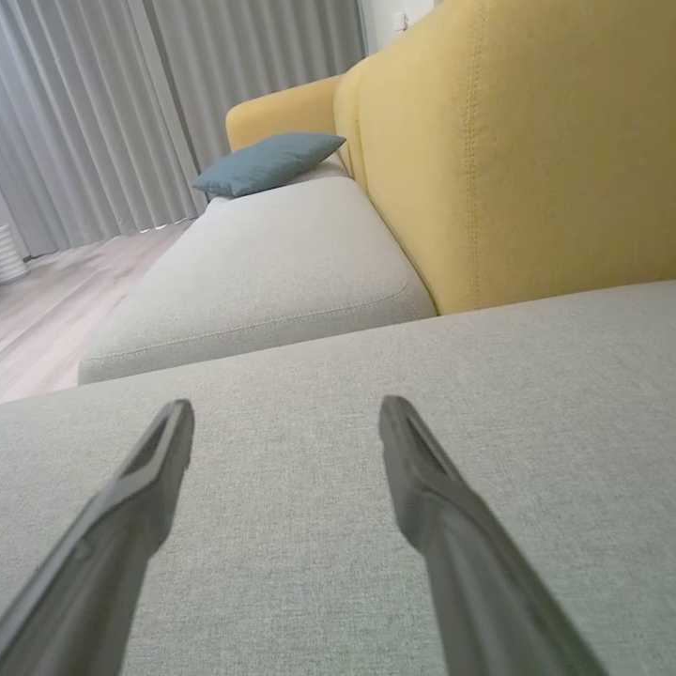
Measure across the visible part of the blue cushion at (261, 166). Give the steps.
Actual size ≈ 54.3 cm
Edge pixels: (204, 191), (335, 136)
Size in pixels = √((335 − 204)² + (191 − 136)²) = 142 px
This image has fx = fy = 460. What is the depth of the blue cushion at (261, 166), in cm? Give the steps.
Distance = focal length × actual size ÷ size in pixels = 460 × 54.3 ÷ 142 = 175.9 cm
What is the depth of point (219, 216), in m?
1.353
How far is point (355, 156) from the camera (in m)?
1.632
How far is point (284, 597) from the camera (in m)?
0.227
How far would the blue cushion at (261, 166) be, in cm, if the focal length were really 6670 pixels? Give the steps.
Distance = focal length × actual size ÷ size in pixels = 6670 × 54.3 ÷ 142 = 2550.6 cm
